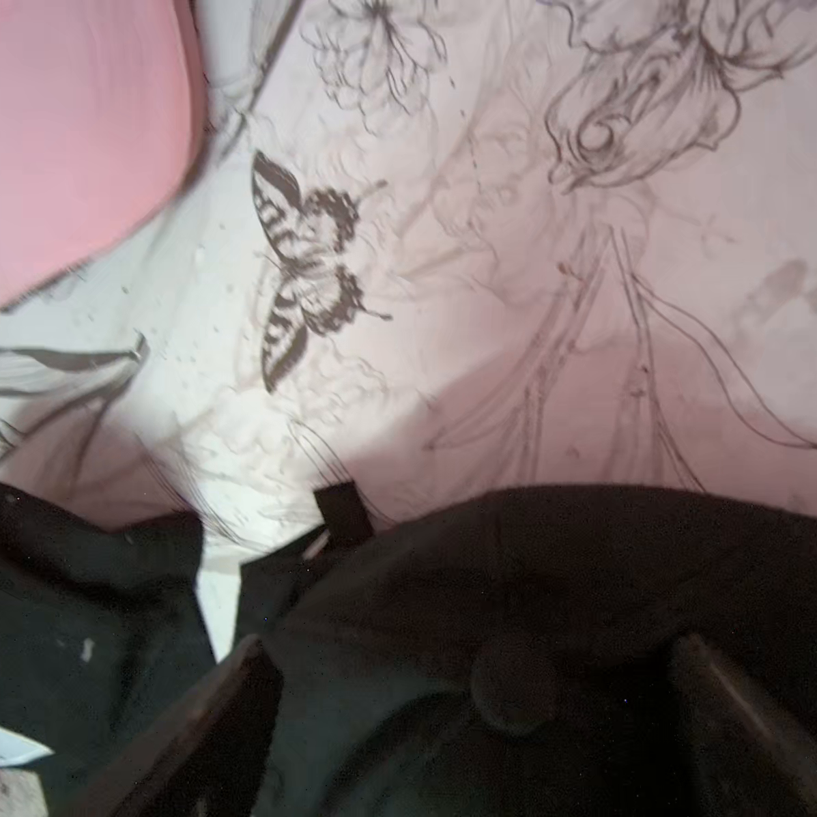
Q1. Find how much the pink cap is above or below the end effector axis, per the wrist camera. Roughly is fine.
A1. up: 107 mm

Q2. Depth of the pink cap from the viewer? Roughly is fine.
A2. approx. 173 mm

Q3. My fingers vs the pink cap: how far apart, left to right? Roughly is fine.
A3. left: 158 mm

